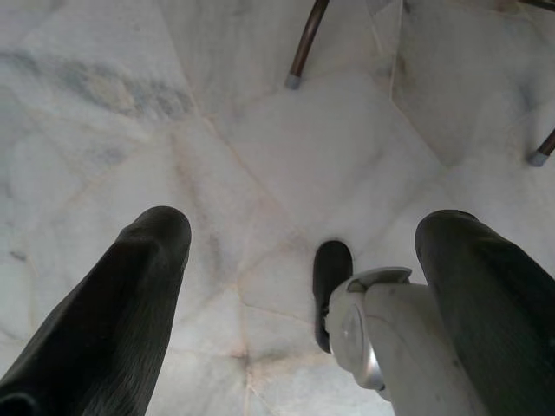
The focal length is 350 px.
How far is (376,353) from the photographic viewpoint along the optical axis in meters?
0.221

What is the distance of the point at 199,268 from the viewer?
2.012 feet

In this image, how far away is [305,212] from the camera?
0.615 m

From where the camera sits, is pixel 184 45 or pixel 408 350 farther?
pixel 184 45

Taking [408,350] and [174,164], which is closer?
[408,350]

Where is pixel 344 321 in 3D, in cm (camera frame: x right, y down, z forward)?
(5.8, 10.3, 32.1)

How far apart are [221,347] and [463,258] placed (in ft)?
1.938

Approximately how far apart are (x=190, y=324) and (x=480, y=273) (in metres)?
0.601

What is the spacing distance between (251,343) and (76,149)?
0.464 metres

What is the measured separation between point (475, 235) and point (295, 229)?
53.3 centimetres

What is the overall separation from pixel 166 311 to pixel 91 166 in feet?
2.099

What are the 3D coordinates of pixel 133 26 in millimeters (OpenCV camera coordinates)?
(-271, -332, 639)

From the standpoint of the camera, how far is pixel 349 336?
303 mm

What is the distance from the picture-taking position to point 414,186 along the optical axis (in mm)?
616

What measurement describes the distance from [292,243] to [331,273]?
0.087 metres

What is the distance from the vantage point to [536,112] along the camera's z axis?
62.3 cm

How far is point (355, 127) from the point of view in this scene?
622 mm

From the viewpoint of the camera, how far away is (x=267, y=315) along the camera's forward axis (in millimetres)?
607

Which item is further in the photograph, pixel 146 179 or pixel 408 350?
pixel 146 179

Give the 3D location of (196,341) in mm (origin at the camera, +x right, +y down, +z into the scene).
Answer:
(-147, 231, 606)

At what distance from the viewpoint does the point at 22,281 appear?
62.1cm
